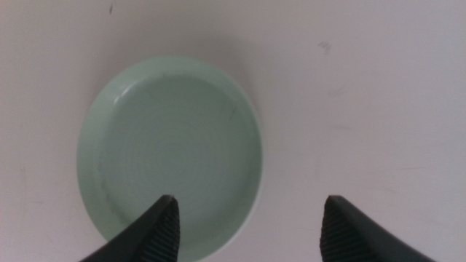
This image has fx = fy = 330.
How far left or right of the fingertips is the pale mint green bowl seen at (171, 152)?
6.7cm left
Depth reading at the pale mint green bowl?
32.0cm
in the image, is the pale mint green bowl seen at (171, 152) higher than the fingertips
yes
